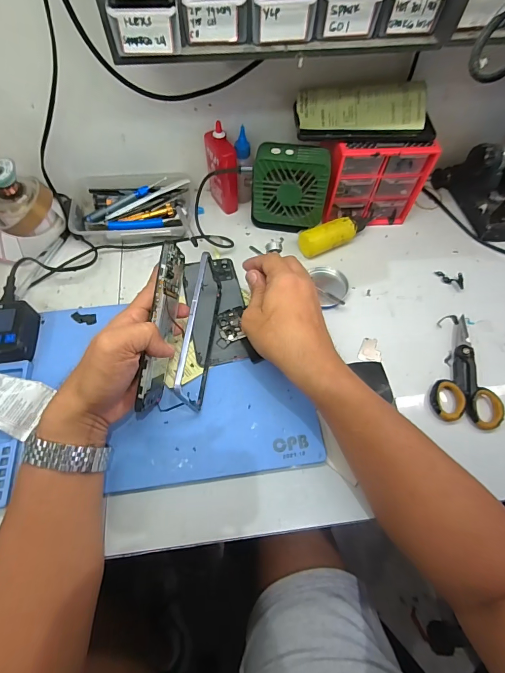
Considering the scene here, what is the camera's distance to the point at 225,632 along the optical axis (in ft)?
2.87

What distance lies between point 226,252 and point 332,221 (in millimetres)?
154

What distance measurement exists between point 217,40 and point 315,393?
314 millimetres

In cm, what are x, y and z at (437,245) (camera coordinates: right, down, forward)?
(27.2, -13.5, 52.1)

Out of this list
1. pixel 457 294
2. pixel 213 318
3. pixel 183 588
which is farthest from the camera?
pixel 183 588

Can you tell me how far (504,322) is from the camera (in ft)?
1.49

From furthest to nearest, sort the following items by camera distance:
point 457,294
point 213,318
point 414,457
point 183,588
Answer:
point 183,588
point 457,294
point 213,318
point 414,457

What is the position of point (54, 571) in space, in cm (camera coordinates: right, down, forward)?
(-15.5, 18.5, 27.7)

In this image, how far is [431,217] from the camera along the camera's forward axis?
542mm

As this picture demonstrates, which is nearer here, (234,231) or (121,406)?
(121,406)

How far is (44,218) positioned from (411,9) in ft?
1.53

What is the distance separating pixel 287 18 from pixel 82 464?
1.326ft

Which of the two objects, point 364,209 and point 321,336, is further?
point 364,209

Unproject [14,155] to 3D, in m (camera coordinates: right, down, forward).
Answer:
(-0.313, -0.238, 0.465)

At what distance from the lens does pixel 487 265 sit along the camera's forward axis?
0.50 m

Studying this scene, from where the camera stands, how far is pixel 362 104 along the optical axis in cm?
43.2

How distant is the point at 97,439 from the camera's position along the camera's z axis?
1.020ft

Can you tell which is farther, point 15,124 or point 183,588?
point 183,588

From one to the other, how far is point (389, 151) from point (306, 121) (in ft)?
0.35

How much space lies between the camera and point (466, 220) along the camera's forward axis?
0.54 meters

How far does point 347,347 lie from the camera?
43.9cm

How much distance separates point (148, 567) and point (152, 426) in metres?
0.69

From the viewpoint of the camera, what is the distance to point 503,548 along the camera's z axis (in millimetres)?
278
